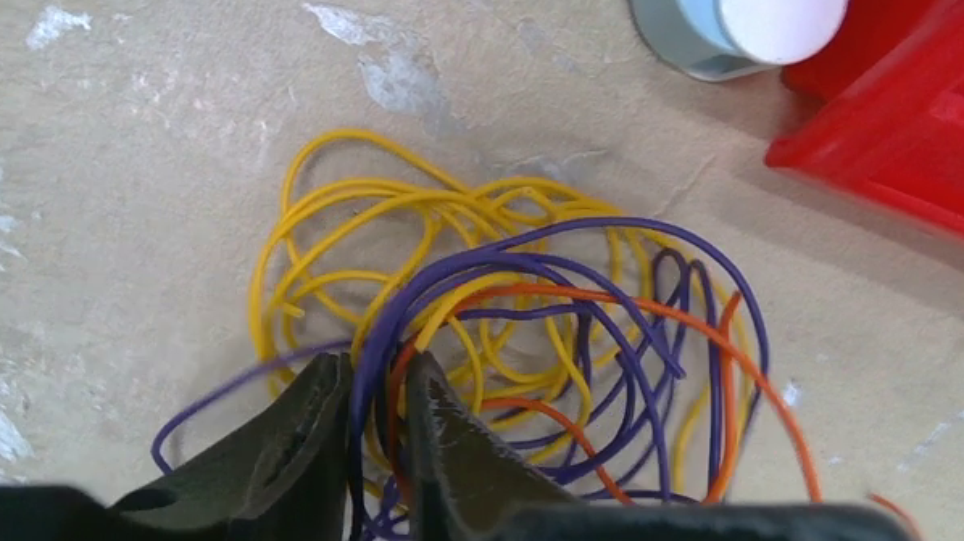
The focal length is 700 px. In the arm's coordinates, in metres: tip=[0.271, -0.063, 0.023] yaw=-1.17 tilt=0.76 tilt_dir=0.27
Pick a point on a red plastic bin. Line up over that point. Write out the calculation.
Red plastic bin: pixel (947, 132)
Where the gripper would land: (377, 368)
Error right in the picture ≈ 0.099 m
Error up in the picture ≈ 0.049 m
Picture right, in the arm's axes = (cos(yaw), sin(yaw)) = (cos(-1.17), sin(-1.17)) = (0.390, -0.921)
Picture up, in the arm's axes = (-sin(yaw), cos(yaw)) = (0.921, 0.390)
Move = error right × picture right + error up × picture up = 0.099 × (0.390, -0.921) + 0.049 × (0.921, 0.390) = (0.084, -0.072) m
Target = tip + move = (0.271, -0.063) + (0.084, -0.072) = (0.355, -0.135) m
Length of the move = √(0.084² + (-0.072)²) = 0.111 m
Lined up before the move (within 0.02 m)? 0.111 ≥ 0.02, so no
